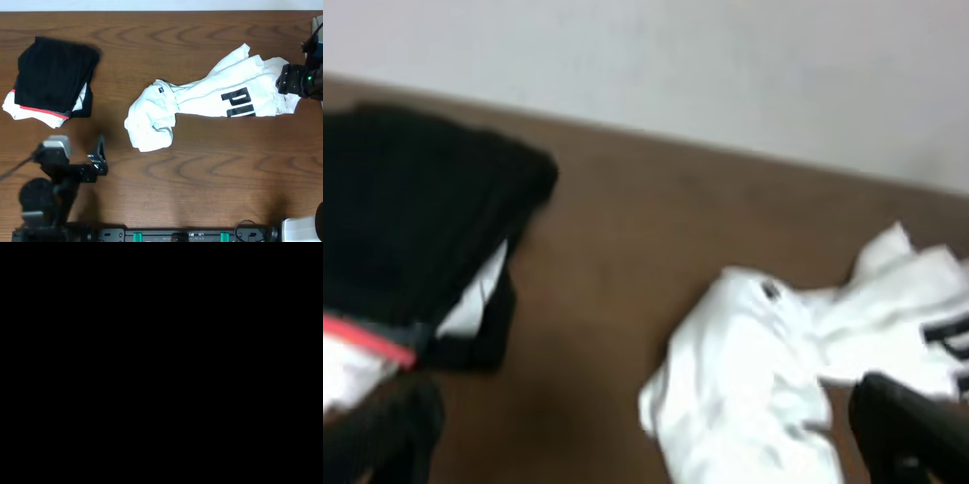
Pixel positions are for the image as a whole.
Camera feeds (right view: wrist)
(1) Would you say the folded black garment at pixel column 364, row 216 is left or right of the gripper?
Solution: left
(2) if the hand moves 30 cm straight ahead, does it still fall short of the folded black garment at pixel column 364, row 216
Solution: no
